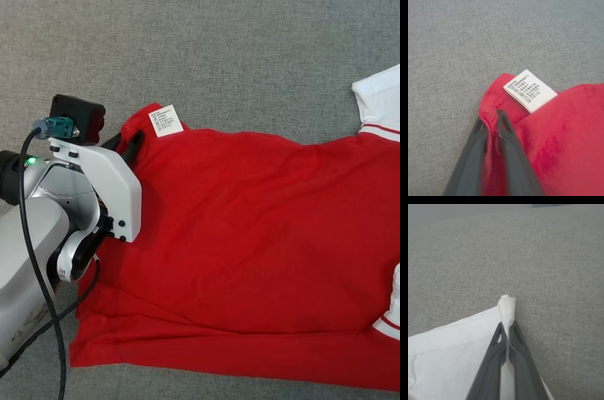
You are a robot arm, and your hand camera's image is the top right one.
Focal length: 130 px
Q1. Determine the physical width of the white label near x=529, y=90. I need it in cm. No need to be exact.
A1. about 3 cm

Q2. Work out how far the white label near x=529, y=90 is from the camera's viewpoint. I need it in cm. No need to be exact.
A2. about 10 cm

